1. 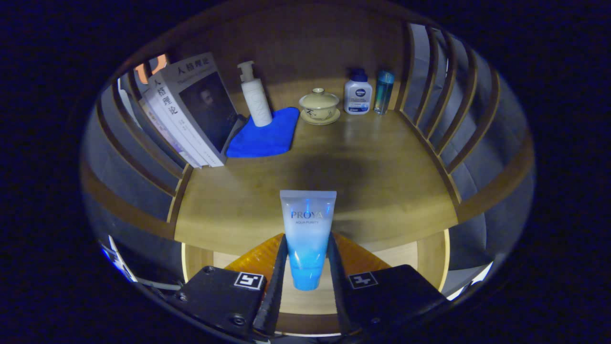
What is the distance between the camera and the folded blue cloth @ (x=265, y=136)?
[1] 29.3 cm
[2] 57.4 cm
1
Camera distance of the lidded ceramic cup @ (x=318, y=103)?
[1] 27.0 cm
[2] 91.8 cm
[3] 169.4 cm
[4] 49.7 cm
1
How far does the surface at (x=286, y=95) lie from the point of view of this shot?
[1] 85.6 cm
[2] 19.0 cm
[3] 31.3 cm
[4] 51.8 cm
3
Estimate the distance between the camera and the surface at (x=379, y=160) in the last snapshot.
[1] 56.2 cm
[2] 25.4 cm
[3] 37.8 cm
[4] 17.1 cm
2
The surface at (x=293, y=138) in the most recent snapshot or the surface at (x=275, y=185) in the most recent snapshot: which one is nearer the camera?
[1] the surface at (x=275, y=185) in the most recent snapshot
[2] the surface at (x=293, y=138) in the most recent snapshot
1
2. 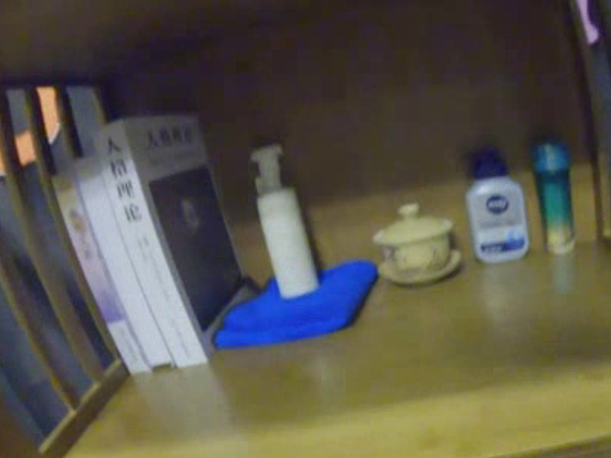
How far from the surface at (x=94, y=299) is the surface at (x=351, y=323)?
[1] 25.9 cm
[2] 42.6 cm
1
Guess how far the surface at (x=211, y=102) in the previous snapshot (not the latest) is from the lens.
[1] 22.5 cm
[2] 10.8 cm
1
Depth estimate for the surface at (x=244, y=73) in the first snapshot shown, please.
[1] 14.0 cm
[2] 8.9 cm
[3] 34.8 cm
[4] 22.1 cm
4
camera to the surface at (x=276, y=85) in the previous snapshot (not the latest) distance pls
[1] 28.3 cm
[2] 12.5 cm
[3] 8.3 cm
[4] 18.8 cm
1
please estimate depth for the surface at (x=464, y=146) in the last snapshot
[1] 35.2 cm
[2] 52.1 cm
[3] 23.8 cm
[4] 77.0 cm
2
